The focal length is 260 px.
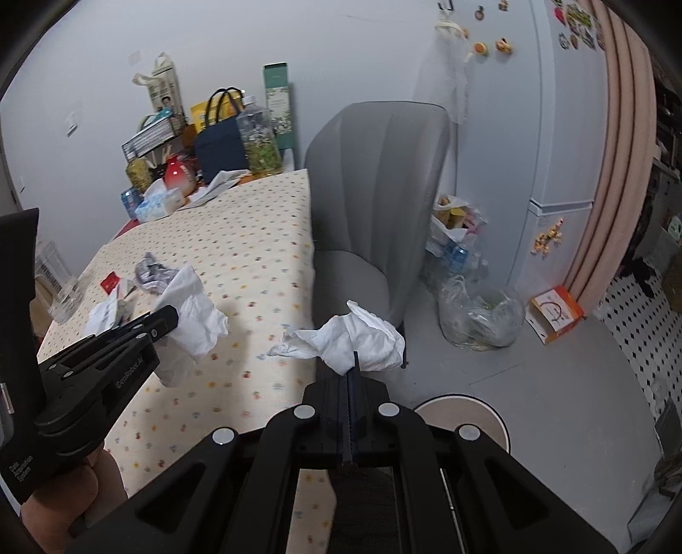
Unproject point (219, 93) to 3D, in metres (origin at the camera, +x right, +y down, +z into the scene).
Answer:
(-0.376, -0.617, 0.569)

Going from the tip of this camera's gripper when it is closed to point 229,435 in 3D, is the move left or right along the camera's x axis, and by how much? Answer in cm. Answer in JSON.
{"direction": "left", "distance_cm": 3.4}

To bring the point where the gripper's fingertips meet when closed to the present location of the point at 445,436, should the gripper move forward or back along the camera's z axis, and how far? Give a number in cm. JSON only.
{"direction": "back", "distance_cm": 5.9}

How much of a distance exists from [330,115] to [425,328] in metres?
0.97

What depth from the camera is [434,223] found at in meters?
0.97

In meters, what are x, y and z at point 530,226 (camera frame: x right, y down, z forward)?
(0.663, -0.228, 0.717)

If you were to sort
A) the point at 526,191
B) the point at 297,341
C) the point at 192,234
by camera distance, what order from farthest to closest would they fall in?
the point at 526,191, the point at 192,234, the point at 297,341

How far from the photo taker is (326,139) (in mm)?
669

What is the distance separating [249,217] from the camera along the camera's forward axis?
1.458 feet

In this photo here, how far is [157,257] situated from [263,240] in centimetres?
23.7

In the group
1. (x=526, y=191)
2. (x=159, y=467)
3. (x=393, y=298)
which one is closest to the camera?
(x=159, y=467)

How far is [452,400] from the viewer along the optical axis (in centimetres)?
46.8

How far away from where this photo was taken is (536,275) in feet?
2.85

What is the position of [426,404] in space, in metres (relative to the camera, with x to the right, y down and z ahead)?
(0.171, 0.222, 0.467)

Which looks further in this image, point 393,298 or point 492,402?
point 492,402

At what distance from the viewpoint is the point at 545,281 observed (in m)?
0.91

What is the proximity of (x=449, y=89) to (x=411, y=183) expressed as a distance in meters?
0.77

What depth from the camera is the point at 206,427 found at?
0.18 m

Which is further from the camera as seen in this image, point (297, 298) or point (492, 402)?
point (492, 402)

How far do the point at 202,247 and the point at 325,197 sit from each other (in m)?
0.45

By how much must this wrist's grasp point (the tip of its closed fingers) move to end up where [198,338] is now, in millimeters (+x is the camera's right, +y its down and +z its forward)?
(-114, 0, 55)

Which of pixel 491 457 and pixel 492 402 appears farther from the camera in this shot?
pixel 492 402

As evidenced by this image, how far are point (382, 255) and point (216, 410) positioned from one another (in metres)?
0.59

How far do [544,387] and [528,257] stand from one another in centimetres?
52.8

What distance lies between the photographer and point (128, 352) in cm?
9.2

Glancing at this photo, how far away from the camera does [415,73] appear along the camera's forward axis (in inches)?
29.94

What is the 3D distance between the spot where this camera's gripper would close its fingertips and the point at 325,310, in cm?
53.1
